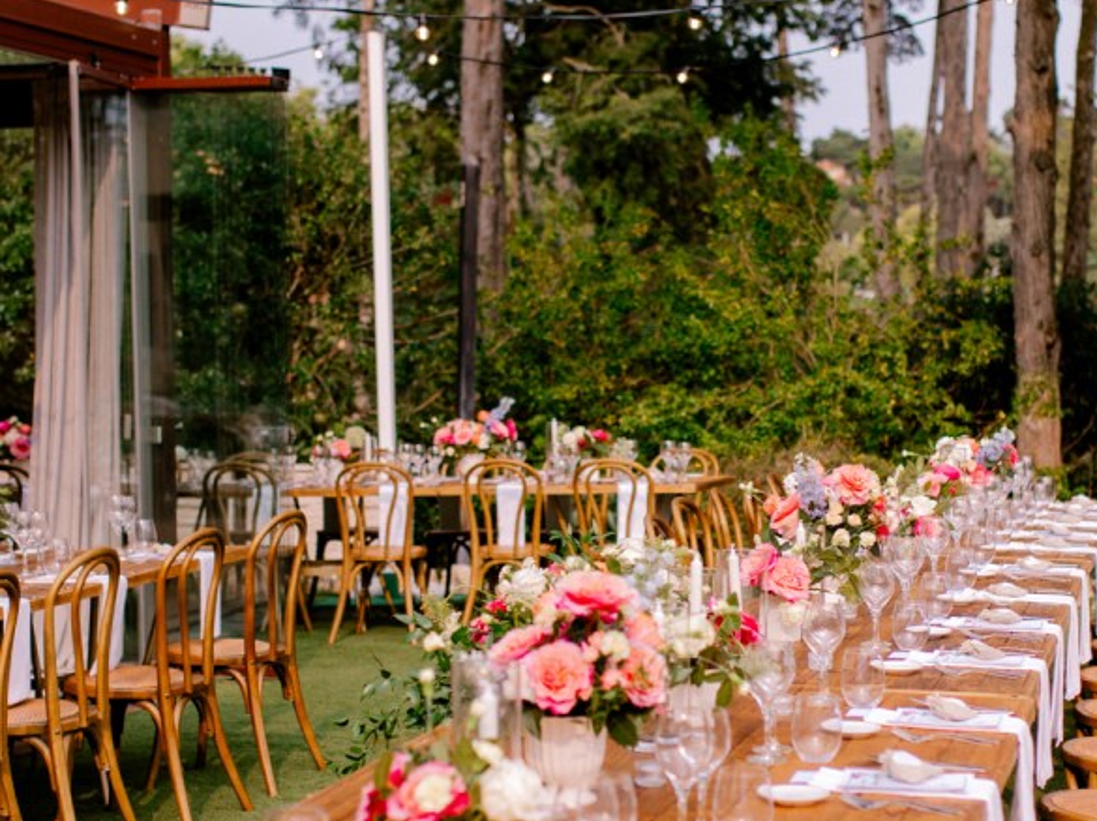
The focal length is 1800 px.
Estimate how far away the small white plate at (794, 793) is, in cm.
279.9
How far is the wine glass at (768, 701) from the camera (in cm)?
298.0
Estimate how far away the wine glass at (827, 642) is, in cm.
341.4
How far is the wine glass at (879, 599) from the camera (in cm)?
412.9
